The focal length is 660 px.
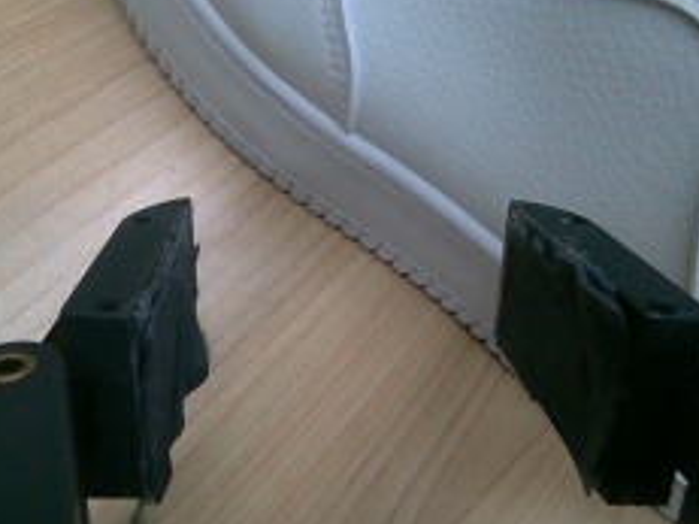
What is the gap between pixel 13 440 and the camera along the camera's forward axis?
0.06m

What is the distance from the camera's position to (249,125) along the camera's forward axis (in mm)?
153

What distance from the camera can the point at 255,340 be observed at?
0.486 feet

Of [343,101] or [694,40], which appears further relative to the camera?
[343,101]

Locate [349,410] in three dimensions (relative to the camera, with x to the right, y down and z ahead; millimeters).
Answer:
(0, 33, 151)

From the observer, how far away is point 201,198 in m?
0.15

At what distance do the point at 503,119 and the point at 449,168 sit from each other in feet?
0.05

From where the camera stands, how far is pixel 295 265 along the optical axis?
158mm

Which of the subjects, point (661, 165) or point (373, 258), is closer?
point (661, 165)

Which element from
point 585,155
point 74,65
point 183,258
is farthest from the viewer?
point 74,65

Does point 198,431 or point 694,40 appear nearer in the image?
point 694,40

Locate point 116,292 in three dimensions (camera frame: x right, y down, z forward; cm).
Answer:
(-2.7, 0.4, 7.5)

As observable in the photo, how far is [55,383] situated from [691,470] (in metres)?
0.07

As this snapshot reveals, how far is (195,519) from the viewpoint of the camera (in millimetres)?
131

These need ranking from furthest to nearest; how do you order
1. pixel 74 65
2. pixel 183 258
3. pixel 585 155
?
pixel 74 65 > pixel 585 155 > pixel 183 258

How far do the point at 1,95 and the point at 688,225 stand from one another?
145 mm

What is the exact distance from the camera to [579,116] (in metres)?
0.12

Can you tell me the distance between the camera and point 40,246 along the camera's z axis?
138 millimetres

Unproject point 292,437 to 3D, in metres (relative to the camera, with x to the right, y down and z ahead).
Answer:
(-0.013, 0.038, 0.144)

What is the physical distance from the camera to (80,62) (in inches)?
6.14

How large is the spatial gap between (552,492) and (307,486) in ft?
0.20

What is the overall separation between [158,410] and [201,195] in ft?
0.27
